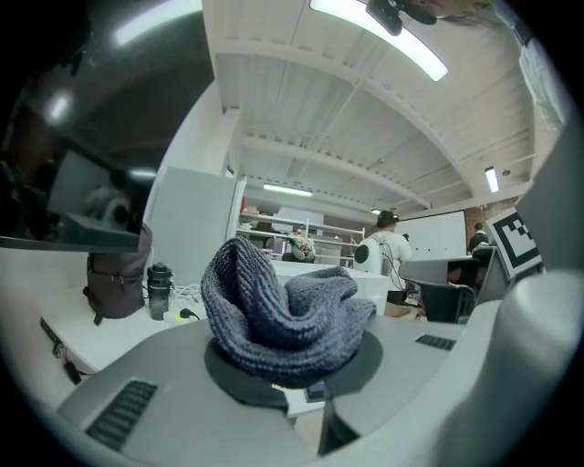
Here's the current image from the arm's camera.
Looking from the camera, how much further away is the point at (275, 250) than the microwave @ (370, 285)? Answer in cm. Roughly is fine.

274 cm

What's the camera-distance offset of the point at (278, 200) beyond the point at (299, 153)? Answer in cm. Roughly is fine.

180 cm

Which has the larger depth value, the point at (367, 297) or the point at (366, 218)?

the point at (366, 218)

